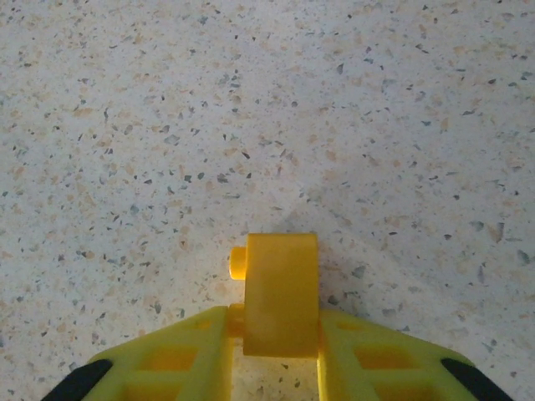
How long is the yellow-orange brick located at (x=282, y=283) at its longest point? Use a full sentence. Along its longest axis, the yellow-orange brick located at (x=282, y=283) measures 1.2 in.
